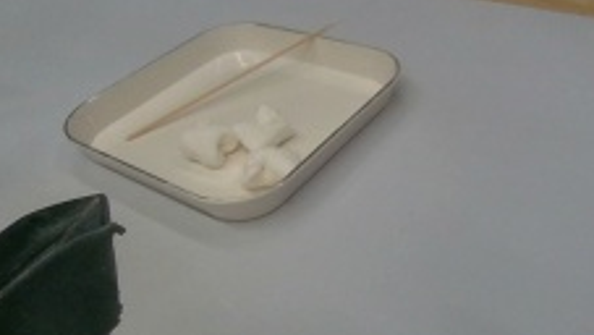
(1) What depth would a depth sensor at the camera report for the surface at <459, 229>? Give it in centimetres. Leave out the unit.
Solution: 23.8
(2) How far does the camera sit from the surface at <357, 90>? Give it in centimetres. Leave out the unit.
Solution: 33.4
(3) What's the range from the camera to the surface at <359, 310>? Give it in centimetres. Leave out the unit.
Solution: 21.3
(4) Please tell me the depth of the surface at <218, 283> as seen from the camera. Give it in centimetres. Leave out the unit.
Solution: 23.5
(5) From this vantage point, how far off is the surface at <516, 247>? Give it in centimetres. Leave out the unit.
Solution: 22.4
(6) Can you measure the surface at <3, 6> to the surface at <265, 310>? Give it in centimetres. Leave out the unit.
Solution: 46.9
